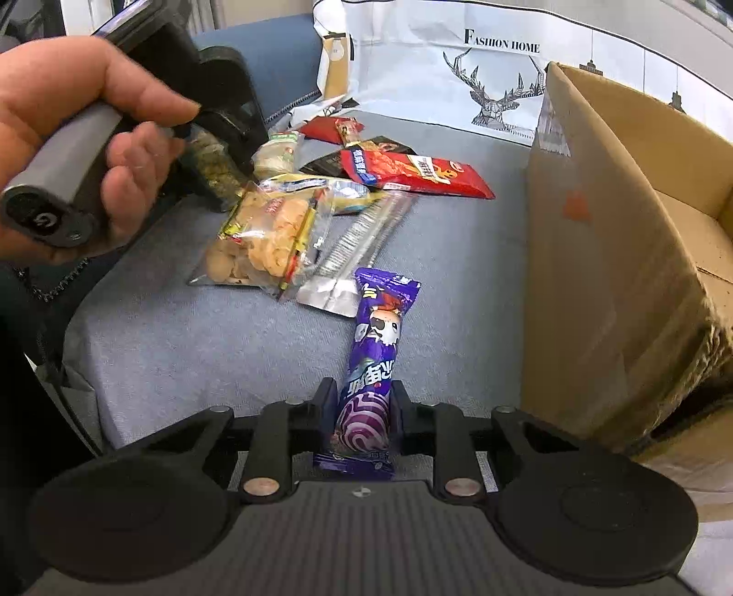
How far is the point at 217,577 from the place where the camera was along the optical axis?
3.3cm

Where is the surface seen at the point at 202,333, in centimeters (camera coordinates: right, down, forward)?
(-10.6, 1.7, 20.9)

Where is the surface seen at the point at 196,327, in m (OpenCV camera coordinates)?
(-0.113, 0.013, 0.212)

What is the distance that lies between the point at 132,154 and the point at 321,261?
0.495 feet

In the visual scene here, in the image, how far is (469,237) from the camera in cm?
26.3

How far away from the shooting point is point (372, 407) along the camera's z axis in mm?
126

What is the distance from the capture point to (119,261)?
25.6cm

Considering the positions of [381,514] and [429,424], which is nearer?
[381,514]

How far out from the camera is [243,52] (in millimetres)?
311

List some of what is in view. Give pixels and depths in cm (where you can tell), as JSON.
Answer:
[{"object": "purple snack bar", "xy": [373, 353], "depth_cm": 14.7}, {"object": "open cardboard box", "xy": [609, 256]}, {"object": "biscuit bag", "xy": [265, 238], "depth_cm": 22.2}, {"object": "red chip packet", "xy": [412, 171], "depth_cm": 30.7}]

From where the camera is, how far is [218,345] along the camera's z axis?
0.659 feet

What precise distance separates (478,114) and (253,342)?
47.9 cm

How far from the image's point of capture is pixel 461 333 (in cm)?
20.4

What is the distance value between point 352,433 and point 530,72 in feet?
1.876

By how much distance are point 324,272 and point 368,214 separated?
7.3cm

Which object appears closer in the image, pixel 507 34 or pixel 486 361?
pixel 486 361

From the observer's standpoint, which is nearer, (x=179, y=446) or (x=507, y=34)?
(x=179, y=446)

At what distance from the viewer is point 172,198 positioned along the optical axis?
0.293 m
